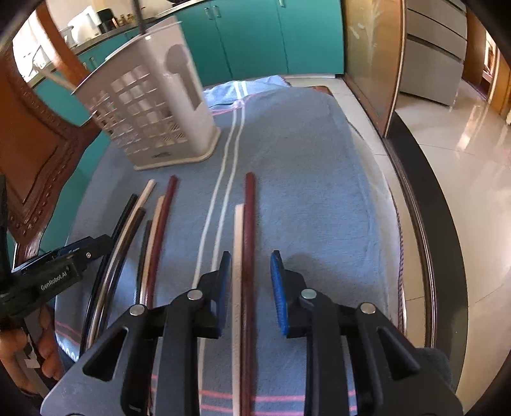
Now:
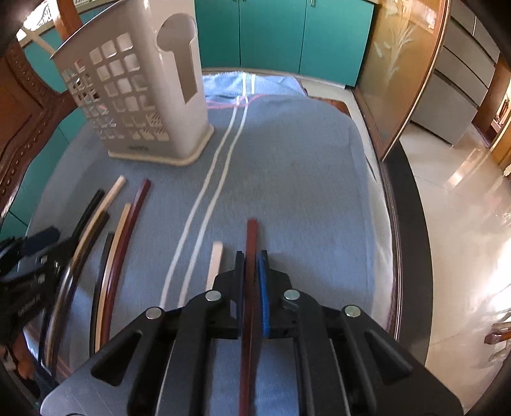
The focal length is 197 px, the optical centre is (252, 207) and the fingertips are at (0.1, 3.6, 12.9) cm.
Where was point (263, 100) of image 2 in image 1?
[255, 98]
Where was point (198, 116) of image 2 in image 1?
[206, 119]
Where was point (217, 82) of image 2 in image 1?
[214, 94]
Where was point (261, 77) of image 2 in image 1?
[250, 81]
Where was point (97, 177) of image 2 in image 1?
[128, 187]
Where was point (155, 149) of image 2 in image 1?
[175, 153]
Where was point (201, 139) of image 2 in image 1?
[212, 138]
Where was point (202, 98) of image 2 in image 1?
[206, 106]
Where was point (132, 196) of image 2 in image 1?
[164, 191]
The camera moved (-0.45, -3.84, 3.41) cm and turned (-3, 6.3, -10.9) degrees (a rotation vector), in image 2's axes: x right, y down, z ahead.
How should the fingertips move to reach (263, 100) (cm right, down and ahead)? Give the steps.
Same point in image 1: (255, 98)
Lens distortion: too large to triangulate
Depth ~ 19.2 cm
Right of the camera ~ 1.1 cm
Down from the camera ~ -11.6 cm
From the fingertips = (right, down, depth) - fingertips = (1.1, -11.6, 19.2) - (0.1, 3.6, 12.9) = (1.0, -15.2, 6.3) cm
Between the fingers? no
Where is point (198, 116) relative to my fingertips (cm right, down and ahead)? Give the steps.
Same point in image 1: (206, 119)
Lens distortion: too large to triangulate
Depth ~ 16.3 cm
Right of the camera ~ -5.0 cm
Down from the camera ~ -8.4 cm
From the fingertips = (right, down, depth) - fingertips = (-5.0, -8.4, 16.3) - (0.1, 3.6, 12.9) = (-5.1, -12.0, 3.4) cm
Between the fingers? no
